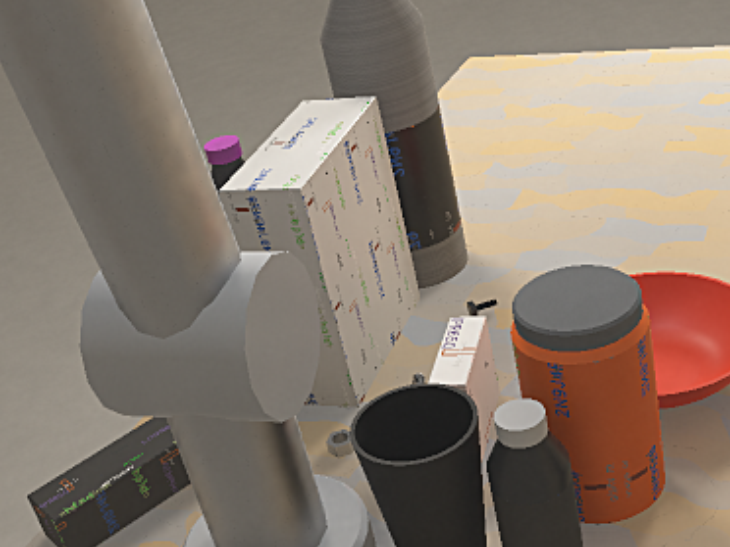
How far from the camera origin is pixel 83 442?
2.213 m

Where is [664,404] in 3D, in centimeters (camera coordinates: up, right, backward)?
(-9.1, 20.6, -78.1)

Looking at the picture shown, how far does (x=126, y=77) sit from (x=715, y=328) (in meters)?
0.518

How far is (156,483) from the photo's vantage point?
0.839m

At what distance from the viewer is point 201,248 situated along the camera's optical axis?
1.963ft

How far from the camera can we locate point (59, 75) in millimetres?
528

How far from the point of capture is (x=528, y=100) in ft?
4.470

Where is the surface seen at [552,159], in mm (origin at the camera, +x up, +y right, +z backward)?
(120, 198, -1212)

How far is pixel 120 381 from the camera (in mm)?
637

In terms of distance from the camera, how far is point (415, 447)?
2.403 feet

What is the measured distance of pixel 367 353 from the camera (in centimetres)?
91.5

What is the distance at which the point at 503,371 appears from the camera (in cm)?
90.1

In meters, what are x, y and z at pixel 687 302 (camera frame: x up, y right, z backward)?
(-0.023, 0.252, -0.890)
